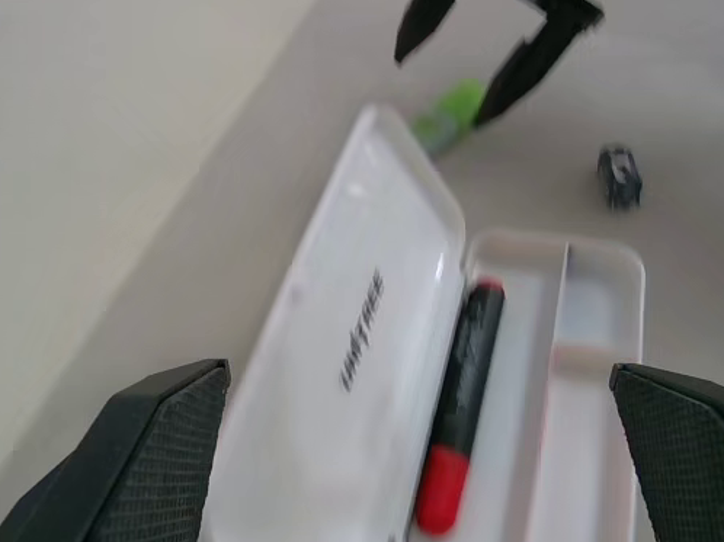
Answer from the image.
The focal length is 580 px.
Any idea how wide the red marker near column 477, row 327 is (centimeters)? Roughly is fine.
2 cm
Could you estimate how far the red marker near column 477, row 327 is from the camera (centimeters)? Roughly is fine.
27 cm
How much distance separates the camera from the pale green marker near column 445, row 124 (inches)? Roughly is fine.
14 in
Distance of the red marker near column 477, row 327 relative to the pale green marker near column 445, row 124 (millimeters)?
157 mm
